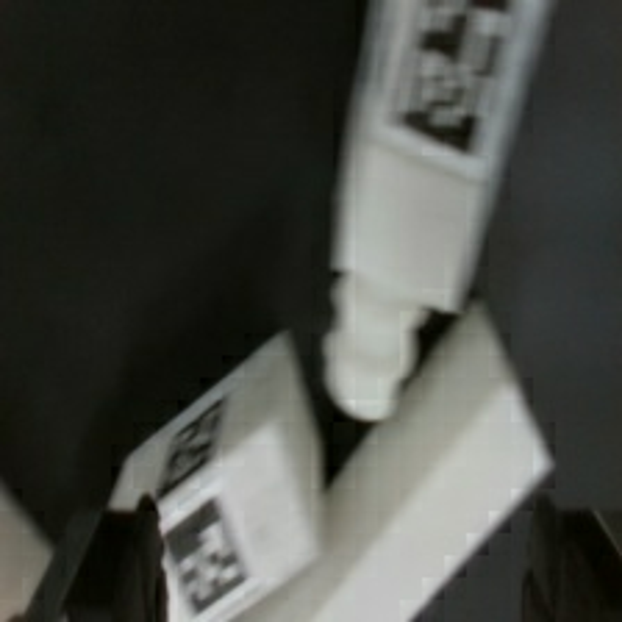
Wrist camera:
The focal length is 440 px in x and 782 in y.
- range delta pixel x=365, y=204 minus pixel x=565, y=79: -2 cm.
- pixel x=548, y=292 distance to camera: 14 cm.
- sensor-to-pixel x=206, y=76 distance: 12 cm.
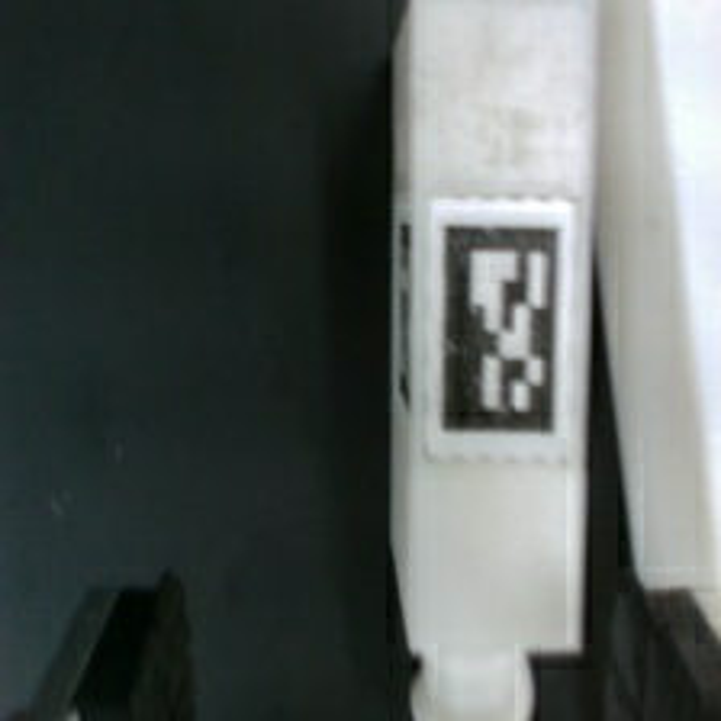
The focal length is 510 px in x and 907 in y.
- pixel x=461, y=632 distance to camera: 9 cm.
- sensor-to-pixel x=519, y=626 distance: 9 cm.
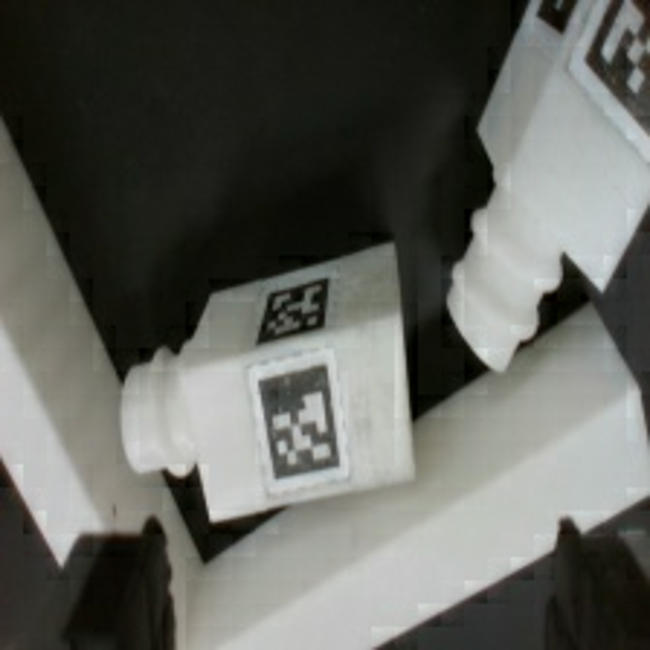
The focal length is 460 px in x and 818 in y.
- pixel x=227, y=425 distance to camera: 13 cm.
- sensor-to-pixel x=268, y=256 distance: 15 cm.
